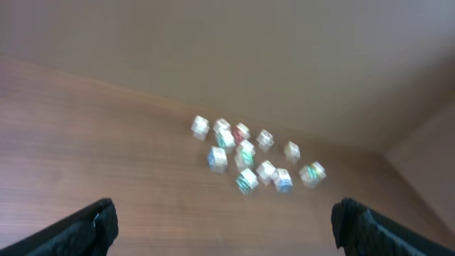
How far away along the pointing direction is the bee cube located at <217, 157> from the gripper fingertips?
=> Around 14.1 inches to go.
gripper to the bee cube located at <217, 157>: go left or go right?
=> Left, judging by the image.
